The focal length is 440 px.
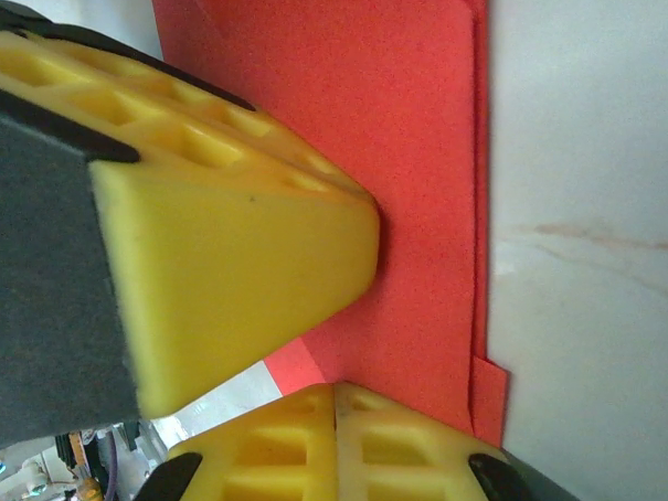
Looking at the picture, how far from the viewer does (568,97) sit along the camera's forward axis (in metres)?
0.046

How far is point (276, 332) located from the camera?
6.3cm

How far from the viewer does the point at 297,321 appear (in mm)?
64

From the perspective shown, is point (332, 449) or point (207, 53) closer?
point (332, 449)

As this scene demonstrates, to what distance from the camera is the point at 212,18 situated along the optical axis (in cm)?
9.1

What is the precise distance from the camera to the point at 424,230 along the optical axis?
64 millimetres

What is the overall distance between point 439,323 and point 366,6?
48 mm

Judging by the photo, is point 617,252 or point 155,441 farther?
point 155,441

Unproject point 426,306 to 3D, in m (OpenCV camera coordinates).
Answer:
(0.015, 0.009, 0.068)

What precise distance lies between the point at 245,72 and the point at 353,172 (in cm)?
3.6

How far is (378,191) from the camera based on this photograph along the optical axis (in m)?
0.069

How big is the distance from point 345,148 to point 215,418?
14.4cm

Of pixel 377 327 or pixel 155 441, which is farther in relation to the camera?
pixel 155 441

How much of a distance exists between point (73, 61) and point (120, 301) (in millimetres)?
40

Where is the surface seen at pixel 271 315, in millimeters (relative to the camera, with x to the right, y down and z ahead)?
(-9, 9, 61)

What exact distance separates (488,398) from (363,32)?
0.186 ft

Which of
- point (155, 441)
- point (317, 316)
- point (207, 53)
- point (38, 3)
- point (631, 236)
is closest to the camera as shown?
point (631, 236)

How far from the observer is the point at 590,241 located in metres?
0.048

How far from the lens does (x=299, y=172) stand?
0.064 m

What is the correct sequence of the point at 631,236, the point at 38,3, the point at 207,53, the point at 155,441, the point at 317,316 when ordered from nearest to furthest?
the point at 631,236
the point at 317,316
the point at 207,53
the point at 38,3
the point at 155,441

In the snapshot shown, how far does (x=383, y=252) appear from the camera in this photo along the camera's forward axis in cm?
7.2

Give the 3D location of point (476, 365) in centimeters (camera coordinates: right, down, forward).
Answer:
(2.1, 1.7, 6.4)

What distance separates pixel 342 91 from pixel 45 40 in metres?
0.050
